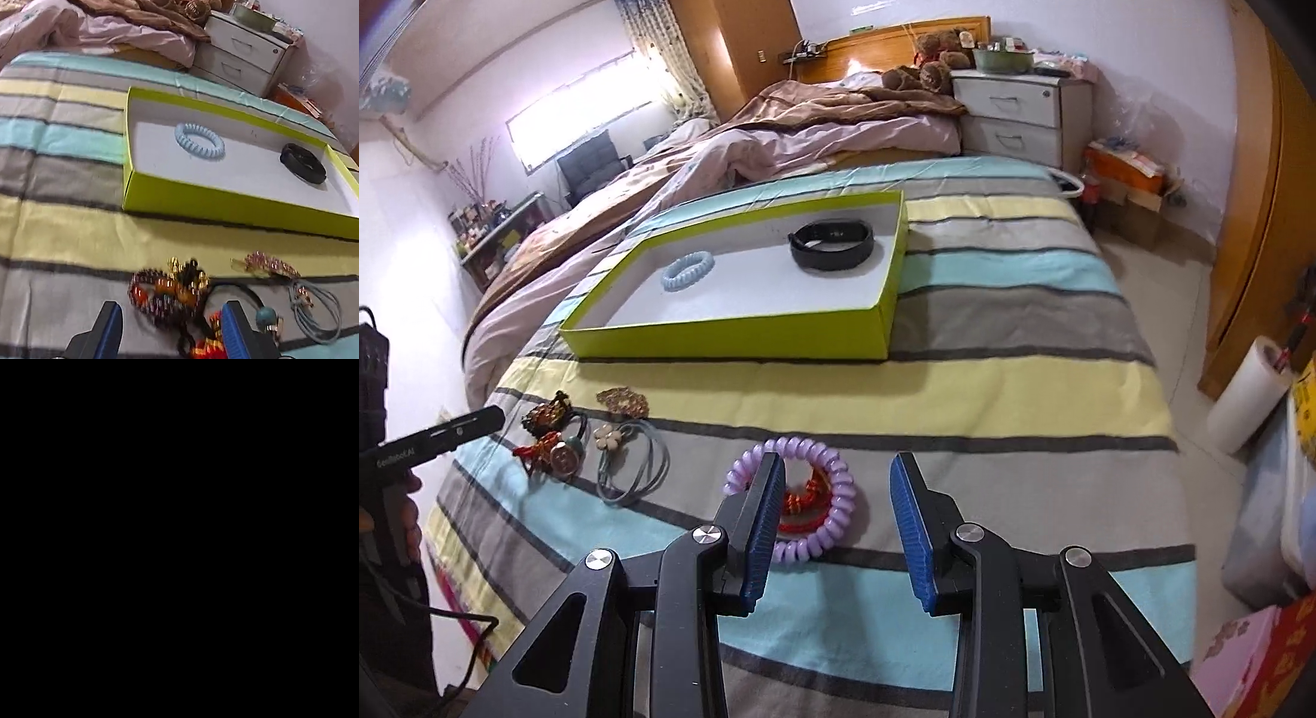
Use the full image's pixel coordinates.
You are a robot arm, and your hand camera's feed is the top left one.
Between the surface at (x=157, y=277) and the lime-green tray at (x=225, y=205), the distance is 76 mm.
In this photo, of the lime-green tray at (x=225, y=205) and the surface at (x=143, y=293), the one closer to the camera is the surface at (x=143, y=293).
The camera is separated from the surface at (x=157, y=277) by 161 mm.
The surface at (x=34, y=293) appears at a camera distance of 132 mm.
Of the surface at (x=244, y=178) and the surface at (x=347, y=79), the lower depth value goes to the surface at (x=244, y=178).
The actual distance between the surface at (x=34, y=293) and the surface at (x=244, y=178) is close to 213 mm.
The distance between the camera and the surface at (x=272, y=335) comes out to 154 mm.
